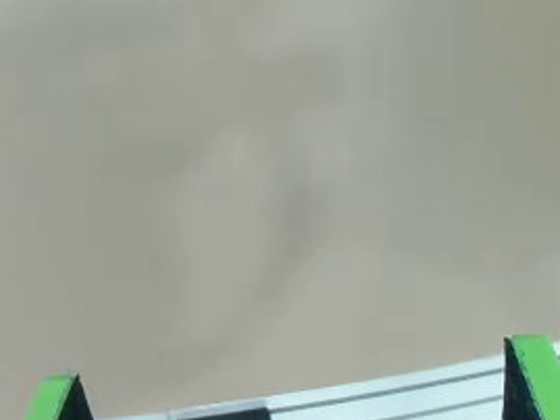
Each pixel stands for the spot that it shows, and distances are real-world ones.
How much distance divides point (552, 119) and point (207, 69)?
0.18 metres

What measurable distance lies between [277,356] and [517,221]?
14.8 centimetres

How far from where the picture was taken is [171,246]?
1.190ft

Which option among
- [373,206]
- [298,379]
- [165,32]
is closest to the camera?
[165,32]

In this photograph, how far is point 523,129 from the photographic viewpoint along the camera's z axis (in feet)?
1.23

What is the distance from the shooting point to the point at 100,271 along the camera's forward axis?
36.0cm

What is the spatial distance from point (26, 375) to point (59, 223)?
90 mm

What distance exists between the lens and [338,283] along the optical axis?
389 millimetres

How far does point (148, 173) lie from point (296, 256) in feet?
0.28

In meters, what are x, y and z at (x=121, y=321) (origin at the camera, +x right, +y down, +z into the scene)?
(-0.079, 0.057, 0.373)

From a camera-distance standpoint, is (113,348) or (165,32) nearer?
(165,32)

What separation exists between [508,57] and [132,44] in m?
0.18

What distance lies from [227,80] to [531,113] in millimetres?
158

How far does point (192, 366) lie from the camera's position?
392mm

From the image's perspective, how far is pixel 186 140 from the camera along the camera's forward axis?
34.3cm

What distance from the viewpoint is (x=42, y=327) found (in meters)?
0.37

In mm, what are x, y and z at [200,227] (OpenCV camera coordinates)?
(-38, 9, 362)

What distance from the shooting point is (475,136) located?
0.37 metres

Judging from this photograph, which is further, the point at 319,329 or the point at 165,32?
the point at 319,329

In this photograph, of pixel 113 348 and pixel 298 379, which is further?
pixel 298 379

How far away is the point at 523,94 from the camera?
14.46 inches

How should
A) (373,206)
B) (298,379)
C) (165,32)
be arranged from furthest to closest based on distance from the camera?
(298,379) → (373,206) → (165,32)

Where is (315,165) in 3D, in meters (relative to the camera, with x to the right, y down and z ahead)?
(0.017, -0.021, 0.360)
